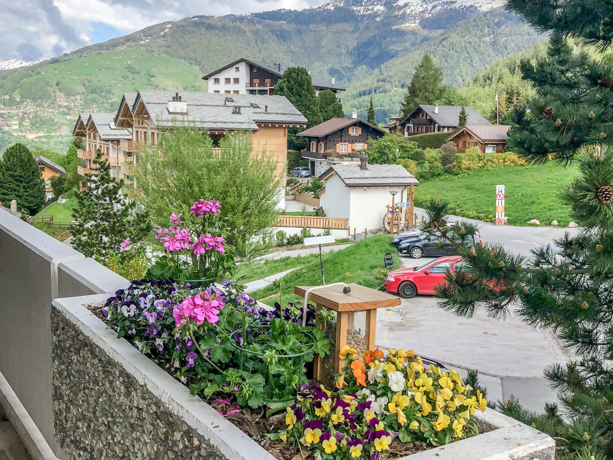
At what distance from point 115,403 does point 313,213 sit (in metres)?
26.7

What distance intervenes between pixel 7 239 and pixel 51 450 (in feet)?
2.91

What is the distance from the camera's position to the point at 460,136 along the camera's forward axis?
38.6 metres

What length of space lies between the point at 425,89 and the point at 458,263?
49.8 m

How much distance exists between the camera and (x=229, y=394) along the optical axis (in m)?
1.25

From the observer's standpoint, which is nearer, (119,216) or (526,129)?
(526,129)

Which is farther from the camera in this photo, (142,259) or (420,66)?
(420,66)

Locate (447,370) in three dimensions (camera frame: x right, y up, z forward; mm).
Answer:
(385, -384, 1701)

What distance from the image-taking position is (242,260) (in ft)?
59.6

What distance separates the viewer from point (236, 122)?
89.4 ft

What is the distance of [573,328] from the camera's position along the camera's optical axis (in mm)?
3343

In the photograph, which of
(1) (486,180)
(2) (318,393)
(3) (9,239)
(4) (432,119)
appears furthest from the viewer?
(4) (432,119)

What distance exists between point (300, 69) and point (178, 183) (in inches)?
1106

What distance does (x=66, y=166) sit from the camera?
1630 inches

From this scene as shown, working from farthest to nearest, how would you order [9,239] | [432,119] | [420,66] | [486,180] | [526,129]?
[420,66]
[432,119]
[486,180]
[526,129]
[9,239]

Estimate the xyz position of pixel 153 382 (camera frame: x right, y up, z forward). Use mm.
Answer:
(-312, -310, 1265)

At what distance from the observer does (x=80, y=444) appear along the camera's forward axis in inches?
68.0

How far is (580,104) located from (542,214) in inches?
989

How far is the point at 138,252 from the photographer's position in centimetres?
212

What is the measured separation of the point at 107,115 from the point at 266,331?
114 feet

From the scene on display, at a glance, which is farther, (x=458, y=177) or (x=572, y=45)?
(x=458, y=177)

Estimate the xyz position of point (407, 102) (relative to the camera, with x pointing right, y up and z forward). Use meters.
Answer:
(8.07, 10.22, 49.80)

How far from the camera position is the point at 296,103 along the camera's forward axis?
44.7 m
